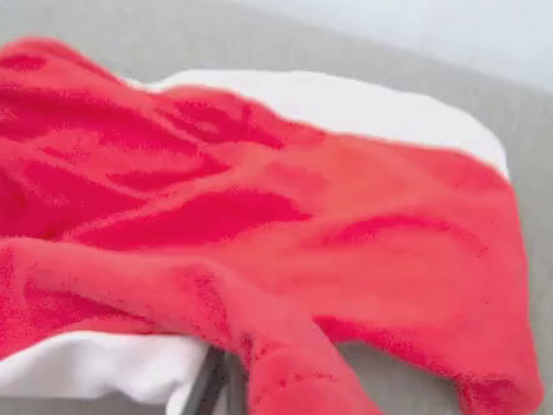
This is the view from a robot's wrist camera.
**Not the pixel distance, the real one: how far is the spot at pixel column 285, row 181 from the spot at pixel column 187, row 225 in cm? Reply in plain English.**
approx 5.2 centimeters

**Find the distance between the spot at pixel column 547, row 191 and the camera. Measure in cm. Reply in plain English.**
Roughly 31.6 centimeters.

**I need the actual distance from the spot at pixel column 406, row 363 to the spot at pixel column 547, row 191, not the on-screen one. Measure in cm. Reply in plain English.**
The distance is about 12.9 centimeters.

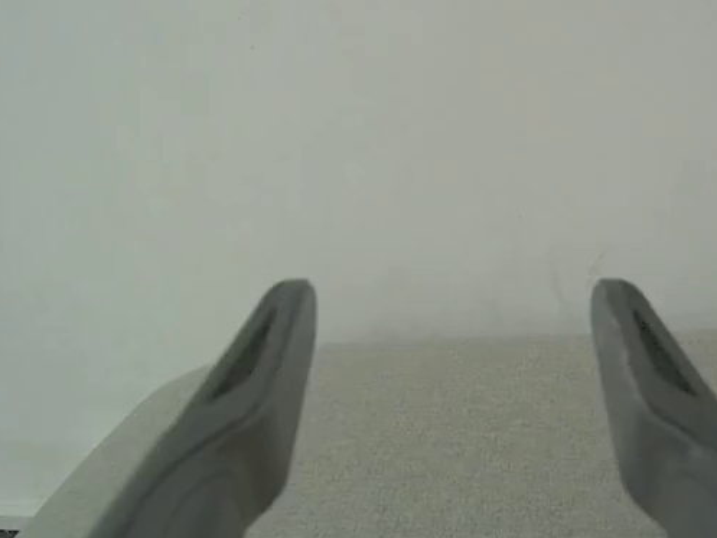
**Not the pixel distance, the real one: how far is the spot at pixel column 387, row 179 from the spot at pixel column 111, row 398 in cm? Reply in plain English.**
approx 42.7 centimeters

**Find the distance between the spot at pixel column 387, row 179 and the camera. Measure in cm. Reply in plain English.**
Roughly 59.1 centimeters.

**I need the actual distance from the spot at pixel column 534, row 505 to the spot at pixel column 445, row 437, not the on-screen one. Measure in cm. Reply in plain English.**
The distance is about 7.6 centimeters.

